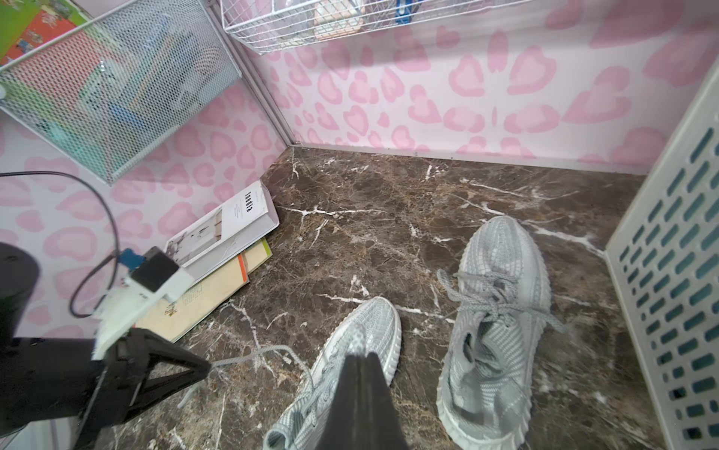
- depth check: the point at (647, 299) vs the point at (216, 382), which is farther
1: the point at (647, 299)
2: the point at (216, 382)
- 2
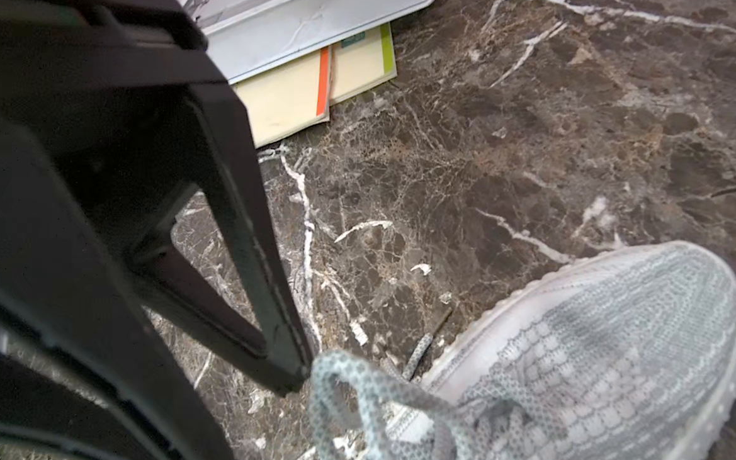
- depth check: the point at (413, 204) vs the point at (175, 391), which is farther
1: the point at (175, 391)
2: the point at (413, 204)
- 2
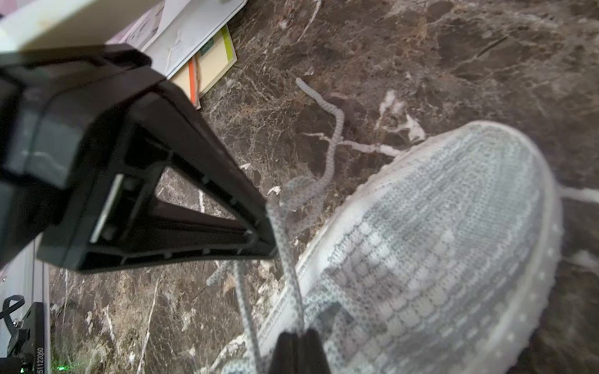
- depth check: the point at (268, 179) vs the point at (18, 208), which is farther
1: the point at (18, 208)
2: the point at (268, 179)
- 2
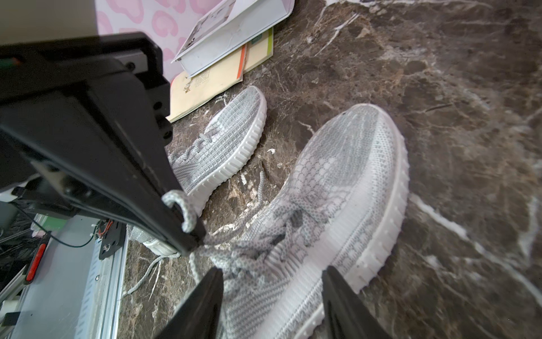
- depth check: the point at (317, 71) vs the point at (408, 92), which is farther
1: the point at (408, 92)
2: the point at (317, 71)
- 2
